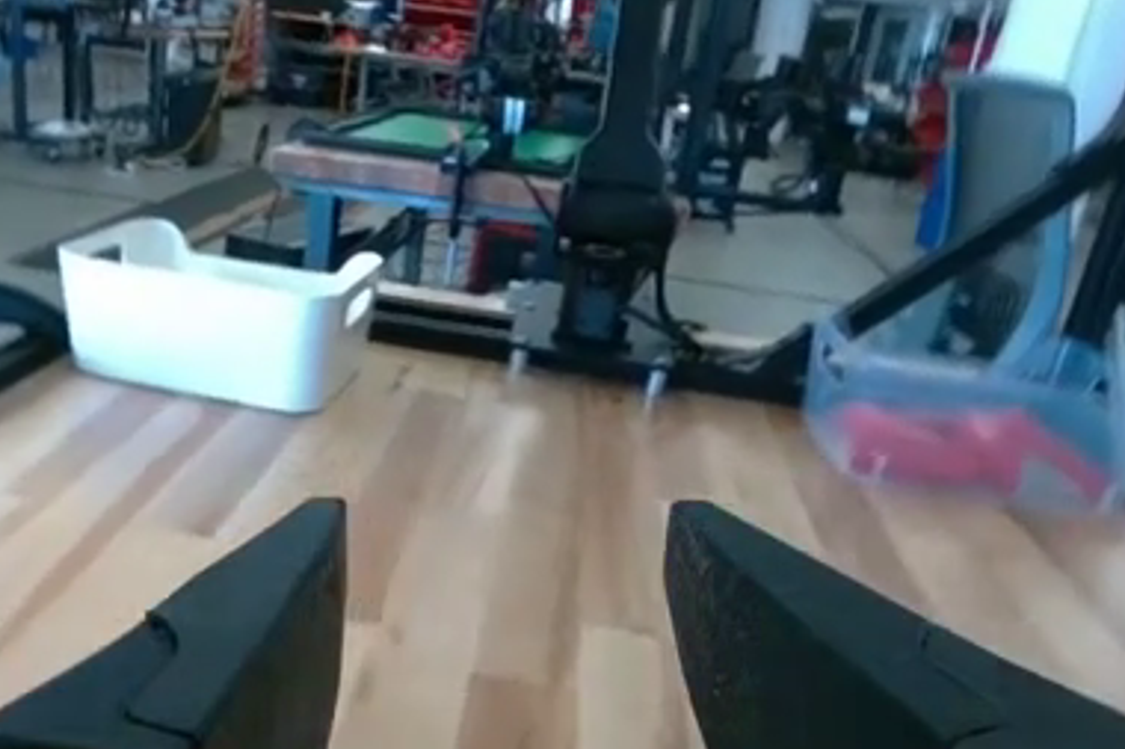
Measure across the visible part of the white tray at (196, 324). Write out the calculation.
Actual span ~ 19.9 cm
Edges: (62, 291), (366, 339)
Span in the image = sqrt((366 - 62)**2 + (339 - 291)**2) = 308 px
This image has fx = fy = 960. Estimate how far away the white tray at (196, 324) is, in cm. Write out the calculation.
Depth = focal length * actual span / span in the image = 960 * 19.9 / 308 = 62.0 cm
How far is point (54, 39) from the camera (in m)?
4.88
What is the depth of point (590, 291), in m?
0.74
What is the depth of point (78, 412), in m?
0.58
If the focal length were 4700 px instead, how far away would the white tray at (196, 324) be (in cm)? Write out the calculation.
Depth = focal length * actual span / span in the image = 4700 * 19.9 / 308 = 303.7 cm
